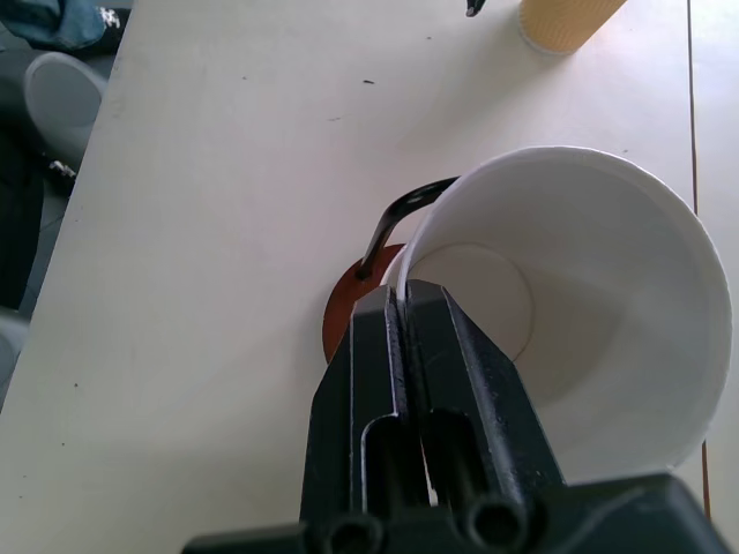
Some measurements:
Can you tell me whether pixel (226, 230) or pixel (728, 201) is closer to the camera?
pixel (226, 230)
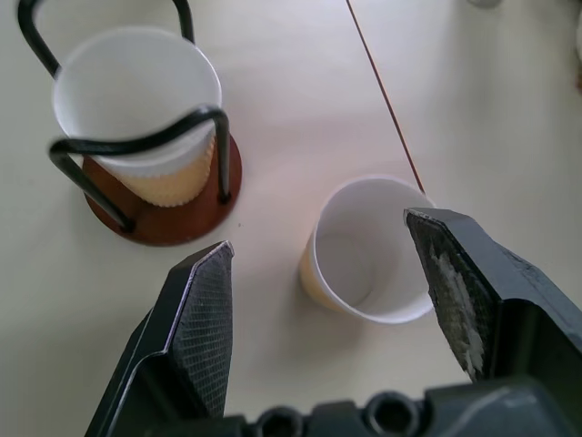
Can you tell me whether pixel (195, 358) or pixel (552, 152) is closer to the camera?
pixel (195, 358)
